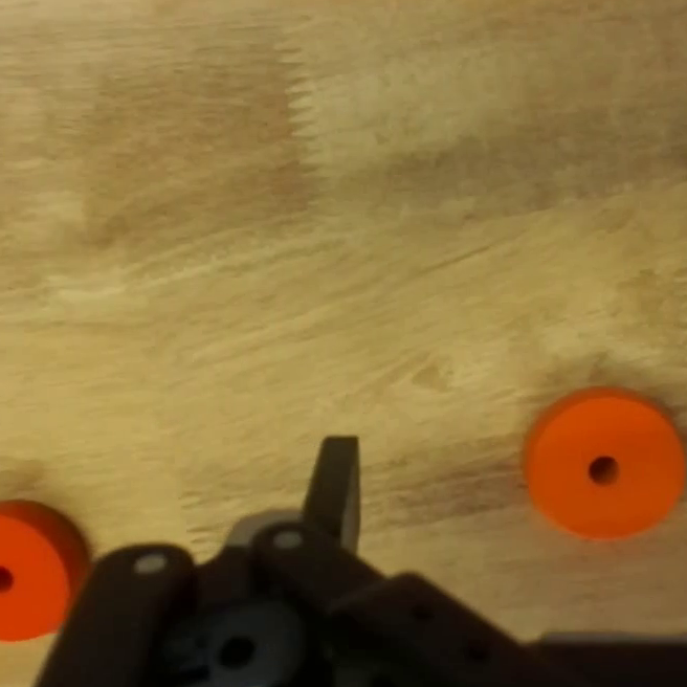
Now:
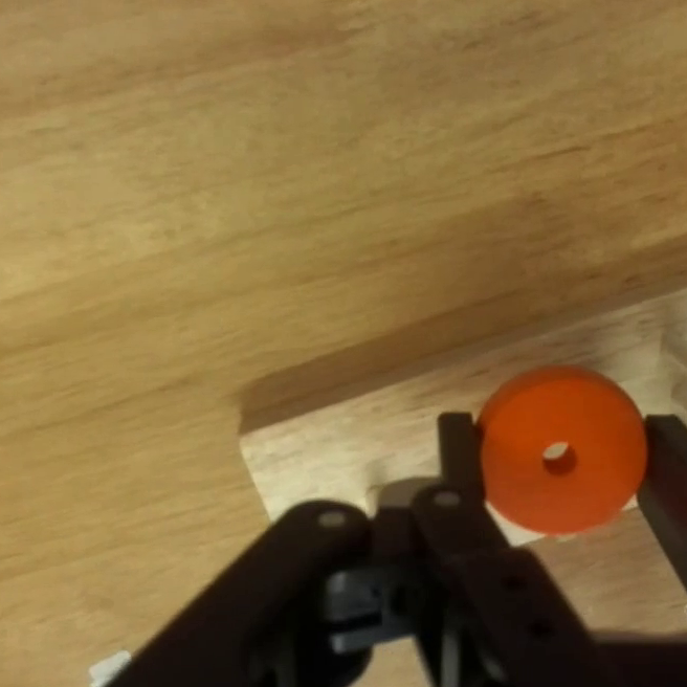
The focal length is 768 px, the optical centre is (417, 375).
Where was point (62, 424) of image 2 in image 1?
out of view
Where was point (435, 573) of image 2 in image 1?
on the gripper
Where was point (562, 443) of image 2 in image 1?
moved
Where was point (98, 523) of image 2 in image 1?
out of view
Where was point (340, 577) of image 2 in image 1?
on the gripper
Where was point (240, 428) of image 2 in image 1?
out of view
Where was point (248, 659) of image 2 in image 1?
on the gripper
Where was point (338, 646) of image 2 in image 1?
on the gripper
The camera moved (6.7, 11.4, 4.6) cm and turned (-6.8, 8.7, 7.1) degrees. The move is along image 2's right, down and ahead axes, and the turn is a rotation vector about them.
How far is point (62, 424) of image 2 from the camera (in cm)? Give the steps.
Match in image 1: out of view, so can't triangulate
Depth ≈ 18.8 cm
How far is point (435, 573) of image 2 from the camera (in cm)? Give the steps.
Match in image 1: it moves with the camera, so can't triangulate
Depth ≈ 10.9 cm
